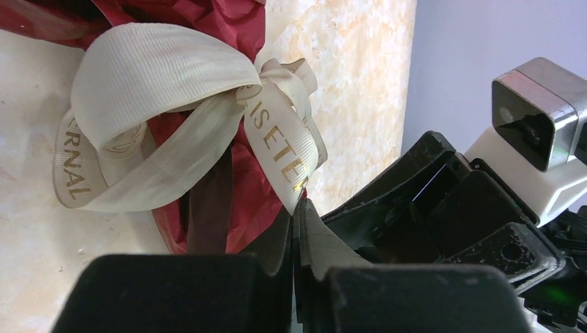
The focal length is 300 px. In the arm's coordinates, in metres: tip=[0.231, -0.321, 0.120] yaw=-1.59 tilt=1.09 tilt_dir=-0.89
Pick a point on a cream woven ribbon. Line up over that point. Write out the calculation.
Cream woven ribbon: at (158, 69)
Spot straight below the gripper: (248, 192)
Gap right in the picture ≈ -0.065 m
Gap up in the picture ≈ 0.063 m
Picture right, in the arm's axes = (cos(yaw), sin(yaw)) = (cos(-1.59), sin(-1.59)) = (-0.019, -1.000)
Picture up, in the arm's axes = (-sin(yaw), cos(yaw)) = (1.000, -0.019)
Move = gap right · picture right + gap up · picture up = -0.065 · (-0.019, -1.000) + 0.063 · (1.000, -0.019) = (0.064, 0.064) m
Goal = tip + move = (0.231, -0.321) + (0.064, 0.064) = (0.295, -0.257) m
Length of the move = √(0.064² + 0.064²) = 0.091 m
Already lined up (within 0.02 m)? 0.091 ≥ 0.02, so no
